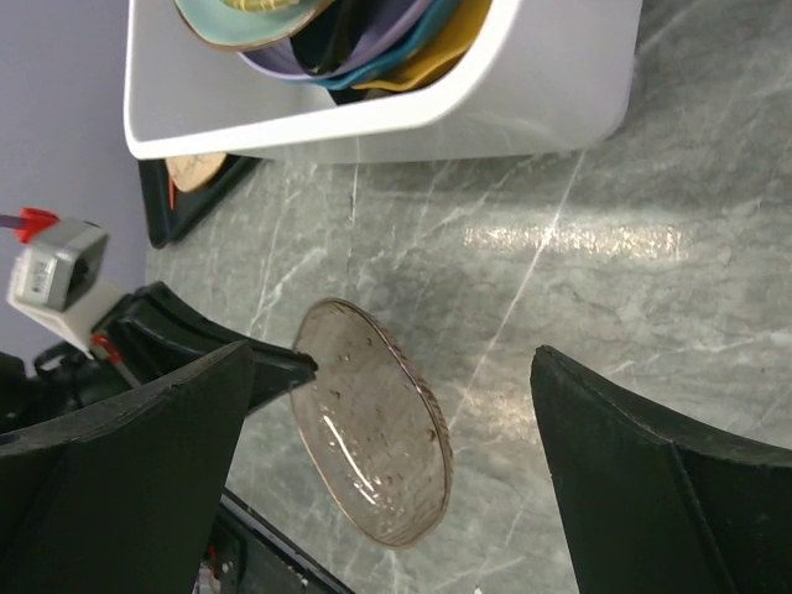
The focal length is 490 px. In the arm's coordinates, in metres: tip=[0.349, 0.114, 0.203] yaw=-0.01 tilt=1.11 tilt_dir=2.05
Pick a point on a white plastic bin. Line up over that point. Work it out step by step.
White plastic bin: at (540, 86)
Where the gripper would land: (620, 334)
Error right in the picture ≈ 0.015 m, after correcting for the viewing angle (in raw pixels, the point is left of the landing spot)
Error up in the picture ≈ 0.102 m
Picture right, in the arm's axes = (cos(yaw), sin(yaw)) = (cos(-0.01), sin(-0.01)) = (1.000, -0.010)
Picture up, in the arm's axes = (-sin(yaw), cos(yaw)) = (0.010, 1.000)
Move = error right * picture right + error up * picture up = 0.015 * (1.000, -0.010) + 0.102 * (0.010, 1.000) = (0.016, 0.102) m
Goal = tip + move = (0.349, 0.114) + (0.016, 0.102) = (0.365, 0.216) m
Distance to move = sqrt(0.016^2 + 0.102^2) = 0.103 m
Lined up before the move (within 0.02 m)? 0.103 >= 0.02, so no
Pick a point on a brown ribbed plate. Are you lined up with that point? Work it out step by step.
Brown ribbed plate: at (369, 417)
Where the gripper would land: (620, 334)
Error right in the picture ≈ -0.130 m
Error up in the picture ≈ -0.054 m
Picture right, in the arm's axes = (cos(yaw), sin(yaw)) = (cos(-0.01), sin(-0.01)) = (1.000, -0.010)
Picture up, in the arm's axes = (-sin(yaw), cos(yaw)) = (0.010, 1.000)
Move = error right * picture right + error up * picture up = -0.130 * (1.000, -0.010) + (-0.054) * (0.010, 1.000) = (-0.131, -0.053) m
Goal = tip + move = (0.349, 0.114) + (-0.131, -0.053) = (0.218, 0.061) m
Distance to move = sqrt((-0.131)^2 + (-0.053)^2) = 0.141 m
Lined up (within 0.02 m)? 0.141 >= 0.02, so no
